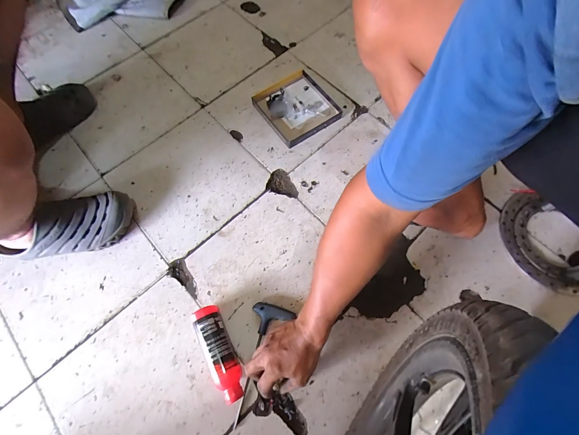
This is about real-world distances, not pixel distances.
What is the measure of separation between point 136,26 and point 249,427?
1072mm

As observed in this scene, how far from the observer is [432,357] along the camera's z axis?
1.039 feet

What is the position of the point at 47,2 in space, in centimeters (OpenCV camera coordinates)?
(-76.3, -67.8, 86.3)

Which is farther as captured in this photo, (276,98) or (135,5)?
(135,5)

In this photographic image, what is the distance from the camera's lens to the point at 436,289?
54.0 cm

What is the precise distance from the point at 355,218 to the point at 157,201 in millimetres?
495

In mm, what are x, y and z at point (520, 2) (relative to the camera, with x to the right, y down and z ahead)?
(124, -115, 146)

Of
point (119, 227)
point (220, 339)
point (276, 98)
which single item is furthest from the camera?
point (276, 98)

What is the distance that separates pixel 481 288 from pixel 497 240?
0.372 feet

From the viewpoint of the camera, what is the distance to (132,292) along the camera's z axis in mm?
550

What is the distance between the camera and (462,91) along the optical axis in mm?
192

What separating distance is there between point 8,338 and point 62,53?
744mm

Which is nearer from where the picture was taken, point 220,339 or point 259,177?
point 220,339

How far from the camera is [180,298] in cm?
54.5

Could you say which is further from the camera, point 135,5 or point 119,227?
point 135,5

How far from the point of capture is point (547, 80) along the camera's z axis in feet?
0.525

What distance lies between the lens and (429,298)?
21.00 inches

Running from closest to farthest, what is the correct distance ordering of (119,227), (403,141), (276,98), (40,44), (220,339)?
(403,141)
(220,339)
(119,227)
(276,98)
(40,44)

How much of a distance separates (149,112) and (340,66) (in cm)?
52.7

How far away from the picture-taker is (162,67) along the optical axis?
75.4 centimetres

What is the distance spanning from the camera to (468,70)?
7.24 inches

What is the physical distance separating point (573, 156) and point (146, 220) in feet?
2.272

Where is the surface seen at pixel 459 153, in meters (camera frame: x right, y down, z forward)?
(0.131, -0.050, 0.211)
